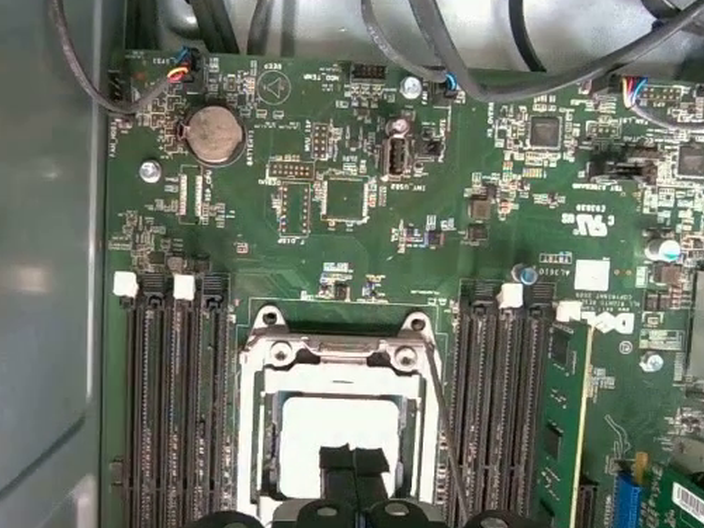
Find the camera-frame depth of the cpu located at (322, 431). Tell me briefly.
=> It's 20.9 centimetres away.
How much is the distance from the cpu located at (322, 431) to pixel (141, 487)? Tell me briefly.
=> Roughly 7.5 centimetres in a straight line.
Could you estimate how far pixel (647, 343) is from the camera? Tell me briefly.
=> Looks like 22.5 centimetres.
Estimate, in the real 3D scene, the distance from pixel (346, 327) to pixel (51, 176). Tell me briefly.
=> 11.5 centimetres
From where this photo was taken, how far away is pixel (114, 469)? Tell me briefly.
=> About 21.1 centimetres from the camera.
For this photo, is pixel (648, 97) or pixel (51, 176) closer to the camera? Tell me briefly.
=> Pixel (51, 176) is the nearer one.
